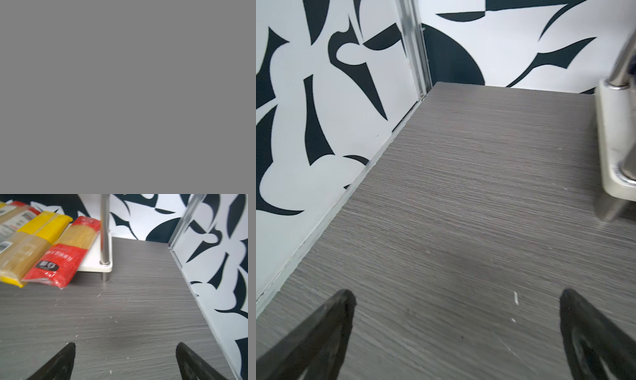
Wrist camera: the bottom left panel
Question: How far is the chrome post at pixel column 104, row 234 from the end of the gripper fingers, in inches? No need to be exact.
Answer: 8 inches

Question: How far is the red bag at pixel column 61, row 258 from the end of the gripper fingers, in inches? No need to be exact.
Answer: 9 inches

